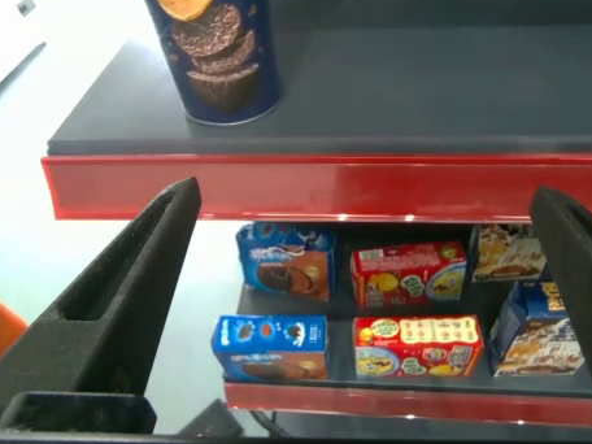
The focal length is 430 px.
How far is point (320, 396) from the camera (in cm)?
54.3
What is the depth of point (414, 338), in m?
0.492
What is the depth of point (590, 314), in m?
0.096
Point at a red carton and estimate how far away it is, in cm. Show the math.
Position in the image: (427, 344)
Endpoints: (355, 345), (482, 345)
Span in the image = 482 − 355 = 127 px
True span ≈ 14.7 cm
Distance = focal length × true span ÷ span in the image = 430 × 14.7 ÷ 127 = 49.8 cm
